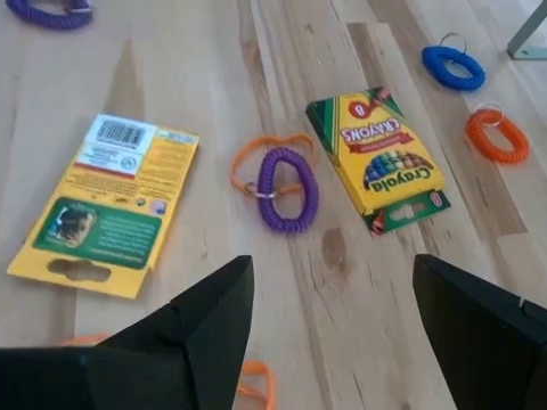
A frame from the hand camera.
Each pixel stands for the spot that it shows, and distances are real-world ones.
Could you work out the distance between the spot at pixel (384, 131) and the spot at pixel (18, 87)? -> Between the spot at pixel (384, 131) and the spot at pixel (18, 87), the distance is 0.266 meters.
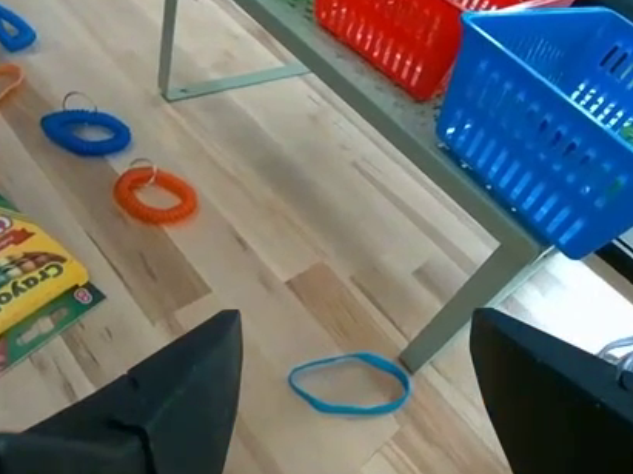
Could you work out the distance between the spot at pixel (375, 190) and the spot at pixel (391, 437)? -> Between the spot at pixel (375, 190) and the spot at pixel (391, 437), the distance is 0.215 meters.
